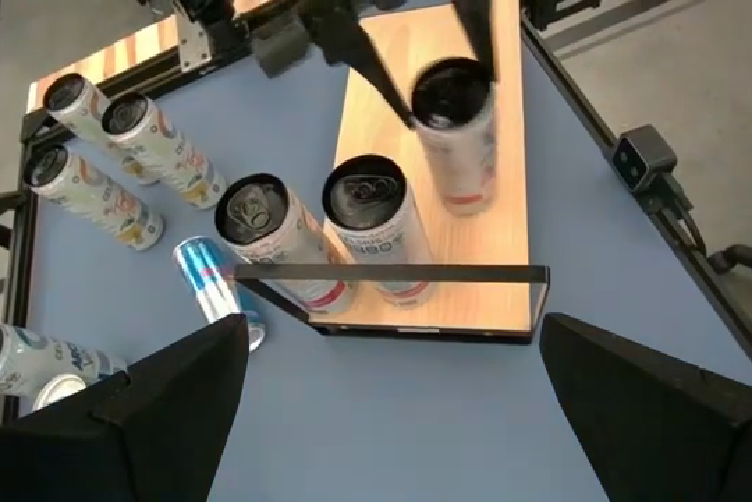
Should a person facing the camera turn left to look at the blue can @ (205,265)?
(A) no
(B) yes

A

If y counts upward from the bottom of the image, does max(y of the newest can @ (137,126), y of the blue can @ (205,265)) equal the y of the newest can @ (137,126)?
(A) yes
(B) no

A

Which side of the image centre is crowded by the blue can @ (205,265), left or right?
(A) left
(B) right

A

